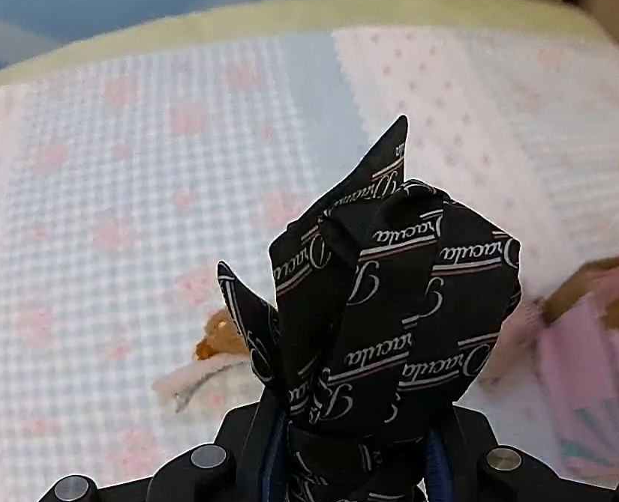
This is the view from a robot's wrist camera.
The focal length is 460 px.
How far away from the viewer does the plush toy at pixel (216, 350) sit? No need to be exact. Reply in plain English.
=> The image puts the plush toy at pixel (216, 350) at a depth of 35 centimeters.
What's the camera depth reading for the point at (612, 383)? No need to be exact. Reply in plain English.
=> The distance between the camera and the point at (612, 383) comes out to 27 centimeters.
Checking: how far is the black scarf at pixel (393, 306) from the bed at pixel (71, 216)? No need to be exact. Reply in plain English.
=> The Euclidean distance from the black scarf at pixel (393, 306) to the bed at pixel (71, 216) measures 45 centimeters.
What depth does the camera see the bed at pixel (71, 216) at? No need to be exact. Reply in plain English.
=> From the lens, the bed at pixel (71, 216) is about 44 centimeters away.
